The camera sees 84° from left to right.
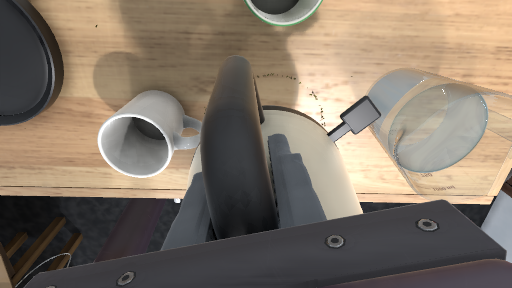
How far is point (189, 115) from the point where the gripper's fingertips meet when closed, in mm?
240

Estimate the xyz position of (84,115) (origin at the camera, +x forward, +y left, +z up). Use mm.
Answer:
(398, 237, 39)

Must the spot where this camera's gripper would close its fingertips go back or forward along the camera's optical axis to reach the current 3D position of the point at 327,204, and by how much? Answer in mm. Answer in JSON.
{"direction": "back", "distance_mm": 21}

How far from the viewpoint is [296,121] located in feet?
0.810

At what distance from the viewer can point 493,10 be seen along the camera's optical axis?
35.2 cm

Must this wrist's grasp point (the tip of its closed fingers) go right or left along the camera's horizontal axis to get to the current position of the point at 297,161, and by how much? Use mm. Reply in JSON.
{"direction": "right", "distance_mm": 22}

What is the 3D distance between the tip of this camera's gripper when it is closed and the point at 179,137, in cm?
16.5

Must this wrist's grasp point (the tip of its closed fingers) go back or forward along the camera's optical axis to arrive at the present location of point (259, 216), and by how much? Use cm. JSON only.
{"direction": "back", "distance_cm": 9.1}

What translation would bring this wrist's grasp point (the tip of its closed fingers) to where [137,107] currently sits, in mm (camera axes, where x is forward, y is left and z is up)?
(130, 128, 48)

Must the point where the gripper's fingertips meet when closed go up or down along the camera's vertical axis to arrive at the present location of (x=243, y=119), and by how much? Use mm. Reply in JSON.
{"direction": "up", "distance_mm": 17}

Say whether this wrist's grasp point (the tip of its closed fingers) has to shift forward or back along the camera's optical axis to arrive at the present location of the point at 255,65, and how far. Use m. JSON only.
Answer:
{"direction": "forward", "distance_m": 0.188}

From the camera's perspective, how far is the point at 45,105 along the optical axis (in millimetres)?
367

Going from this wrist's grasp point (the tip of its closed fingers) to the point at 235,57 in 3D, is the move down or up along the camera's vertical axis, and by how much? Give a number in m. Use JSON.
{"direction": "up", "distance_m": 0.062}

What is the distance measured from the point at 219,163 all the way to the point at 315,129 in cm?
17.0

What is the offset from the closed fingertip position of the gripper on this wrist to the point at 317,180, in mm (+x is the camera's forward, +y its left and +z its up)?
(-4, -42, -15)

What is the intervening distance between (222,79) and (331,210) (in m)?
0.093

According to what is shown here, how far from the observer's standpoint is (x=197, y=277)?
64mm

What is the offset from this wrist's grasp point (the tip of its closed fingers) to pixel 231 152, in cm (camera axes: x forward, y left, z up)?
(-9.0, 0.6, 0.5)

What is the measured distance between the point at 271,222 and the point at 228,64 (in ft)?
0.334

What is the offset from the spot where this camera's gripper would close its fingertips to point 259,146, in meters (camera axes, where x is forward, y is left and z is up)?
(-0.084, -0.004, 0.007)
